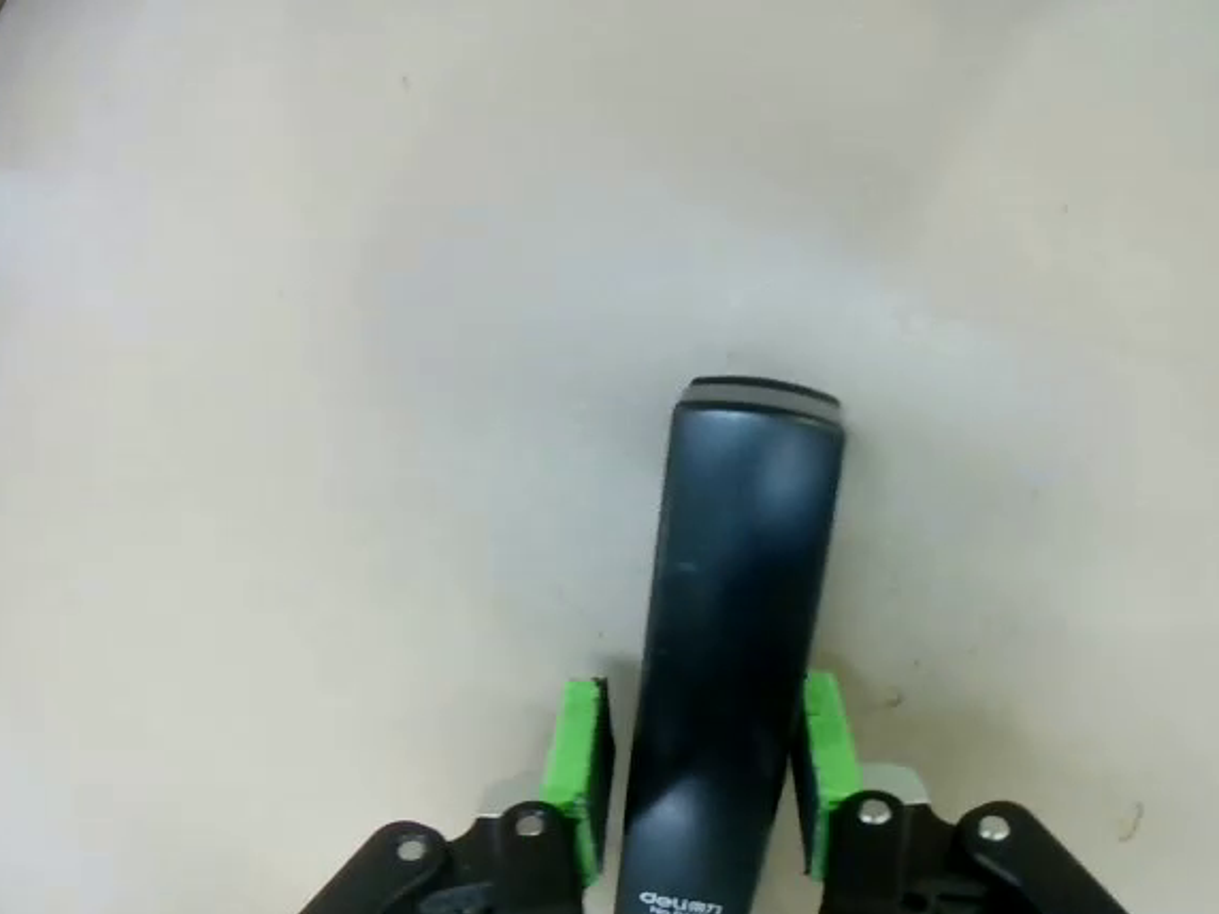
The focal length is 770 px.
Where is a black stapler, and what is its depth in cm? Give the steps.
Location: (734, 555)
Endpoints: (645, 650), (805, 673)
Size in pixels = √((805 − 645)² + (673 − 650)²) = 162 px
Actual size ≈ 2.6 cm
Distance = focal length × actual size / size in pixels = 770 × 2.6 / 162 = 12.4 cm
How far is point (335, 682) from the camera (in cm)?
18.6
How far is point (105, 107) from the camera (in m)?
0.186
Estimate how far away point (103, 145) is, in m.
0.187
